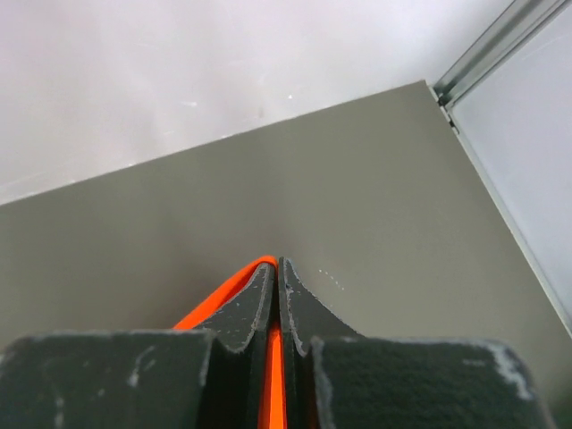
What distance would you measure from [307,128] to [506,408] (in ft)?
1.131

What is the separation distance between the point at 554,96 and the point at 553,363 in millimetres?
265

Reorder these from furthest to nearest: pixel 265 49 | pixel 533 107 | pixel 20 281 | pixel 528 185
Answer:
pixel 528 185
pixel 533 107
pixel 20 281
pixel 265 49

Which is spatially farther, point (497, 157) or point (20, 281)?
point (497, 157)

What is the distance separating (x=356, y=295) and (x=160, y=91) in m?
0.231

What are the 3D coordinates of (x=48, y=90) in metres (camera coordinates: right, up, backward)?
(-0.135, 0.072, -0.196)

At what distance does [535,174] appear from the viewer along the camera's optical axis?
0.391 metres

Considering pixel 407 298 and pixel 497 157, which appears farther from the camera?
pixel 497 157

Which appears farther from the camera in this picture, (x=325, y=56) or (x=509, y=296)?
(x=509, y=296)

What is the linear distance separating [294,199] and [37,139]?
20.4cm

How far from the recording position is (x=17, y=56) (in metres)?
0.170

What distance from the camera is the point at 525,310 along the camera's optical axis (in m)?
0.351

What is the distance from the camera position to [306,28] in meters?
0.240

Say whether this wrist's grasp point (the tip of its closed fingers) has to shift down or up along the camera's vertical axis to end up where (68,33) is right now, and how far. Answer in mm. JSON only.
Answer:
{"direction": "up", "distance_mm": 110}

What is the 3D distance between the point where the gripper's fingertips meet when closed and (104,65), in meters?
0.154

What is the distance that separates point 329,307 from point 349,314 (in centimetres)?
2.0

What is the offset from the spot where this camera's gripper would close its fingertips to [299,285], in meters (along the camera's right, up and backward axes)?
(0.008, -0.001, 0.040)

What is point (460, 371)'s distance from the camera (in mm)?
31

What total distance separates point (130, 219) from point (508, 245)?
1.239 ft

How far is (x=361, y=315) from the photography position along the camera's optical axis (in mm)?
314

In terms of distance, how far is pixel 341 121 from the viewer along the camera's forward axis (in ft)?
1.205

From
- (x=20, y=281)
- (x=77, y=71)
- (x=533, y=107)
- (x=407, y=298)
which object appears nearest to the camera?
(x=77, y=71)

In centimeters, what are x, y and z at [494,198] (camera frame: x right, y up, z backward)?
(26.0, 2.3, -43.2)

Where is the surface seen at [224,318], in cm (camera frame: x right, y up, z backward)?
(-1.5, -2.4, -8.3)

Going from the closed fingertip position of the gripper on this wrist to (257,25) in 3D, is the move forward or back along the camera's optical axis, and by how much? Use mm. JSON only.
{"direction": "forward", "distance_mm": 69}

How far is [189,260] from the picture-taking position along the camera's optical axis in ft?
0.971

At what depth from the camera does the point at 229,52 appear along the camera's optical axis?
0.231 metres
